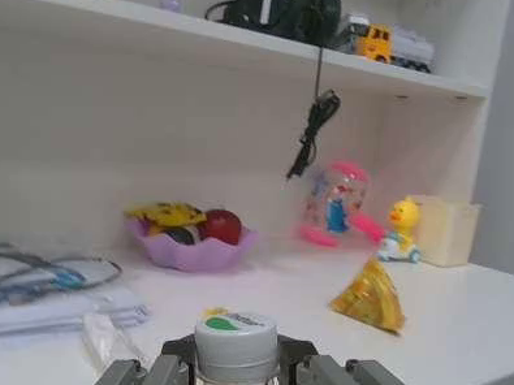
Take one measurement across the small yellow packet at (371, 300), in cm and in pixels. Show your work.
Actual span ≈ 7.9 cm
Edge pixels: (352, 283), (401, 328)
Span in pixels = √((401 − 352)² + (328 − 283)²) = 67 px
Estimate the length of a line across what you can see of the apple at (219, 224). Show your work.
Actual span ≈ 6.3 cm
Edge pixels: (204, 221), (241, 230)
Span in pixels = √((241 − 204)² + (230 − 221)²) = 38 px
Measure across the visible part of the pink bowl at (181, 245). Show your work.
Actual span ≈ 16.5 cm
Edge pixels: (140, 242), (245, 252)
Span in pixels = √((245 − 140)² + (252 − 242)²) = 105 px
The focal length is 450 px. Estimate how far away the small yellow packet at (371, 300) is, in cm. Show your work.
Distance from the camera = focal length × actual span ÷ span in pixels = 450 × 7.9 ÷ 67 = 53.1 cm
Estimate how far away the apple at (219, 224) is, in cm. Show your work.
Distance from the camera = focal length × actual span ÷ span in pixels = 450 × 6.3 ÷ 38 = 74.6 cm
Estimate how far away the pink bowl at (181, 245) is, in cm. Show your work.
Distance from the camera = focal length × actual span ÷ span in pixels = 450 × 16.5 ÷ 105 = 70.7 cm
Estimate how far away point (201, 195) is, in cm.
83.4
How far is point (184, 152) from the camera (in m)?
0.796
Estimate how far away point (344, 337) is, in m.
0.511
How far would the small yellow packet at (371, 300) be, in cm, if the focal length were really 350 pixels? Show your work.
Distance from the camera = focal length × actual span ÷ span in pixels = 350 × 7.9 ÷ 67 = 41.3 cm
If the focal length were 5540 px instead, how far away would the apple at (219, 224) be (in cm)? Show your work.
Distance from the camera = focal length × actual span ÷ span in pixels = 5540 × 6.3 ÷ 38 = 918.5 cm
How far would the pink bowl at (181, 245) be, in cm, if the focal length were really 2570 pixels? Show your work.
Distance from the camera = focal length × actual span ÷ span in pixels = 2570 × 16.5 ÷ 105 = 403.9 cm
